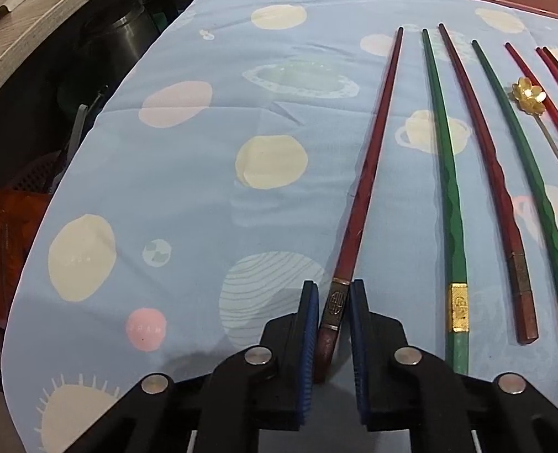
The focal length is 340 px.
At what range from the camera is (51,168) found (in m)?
0.457

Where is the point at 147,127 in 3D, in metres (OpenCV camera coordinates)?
(-0.081, -0.058, 0.189)

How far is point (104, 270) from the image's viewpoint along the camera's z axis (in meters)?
0.146

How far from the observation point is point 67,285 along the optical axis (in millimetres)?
145

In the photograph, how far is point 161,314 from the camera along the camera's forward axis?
13.4 centimetres

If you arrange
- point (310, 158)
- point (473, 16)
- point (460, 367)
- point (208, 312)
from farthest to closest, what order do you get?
point (473, 16)
point (310, 158)
point (208, 312)
point (460, 367)

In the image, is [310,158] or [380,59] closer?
[310,158]

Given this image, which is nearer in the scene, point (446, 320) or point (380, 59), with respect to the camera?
point (446, 320)

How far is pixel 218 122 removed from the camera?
7.19 inches

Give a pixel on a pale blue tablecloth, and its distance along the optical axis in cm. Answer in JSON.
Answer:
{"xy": [200, 187], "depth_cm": 16.2}

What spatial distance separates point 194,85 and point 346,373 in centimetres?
18.7

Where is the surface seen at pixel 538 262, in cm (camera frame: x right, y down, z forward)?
(11.5, 1.9, 11.9)

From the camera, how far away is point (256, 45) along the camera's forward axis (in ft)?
0.719

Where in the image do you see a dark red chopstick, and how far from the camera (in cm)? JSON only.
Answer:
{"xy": [369, 170], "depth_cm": 15.3}

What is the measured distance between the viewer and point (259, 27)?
0.763ft

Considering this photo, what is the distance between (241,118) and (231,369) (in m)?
0.144

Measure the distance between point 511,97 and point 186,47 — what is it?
239 millimetres

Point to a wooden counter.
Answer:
[55, 4]

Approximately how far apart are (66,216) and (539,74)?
13.08 inches

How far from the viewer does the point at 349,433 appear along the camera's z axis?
103 millimetres
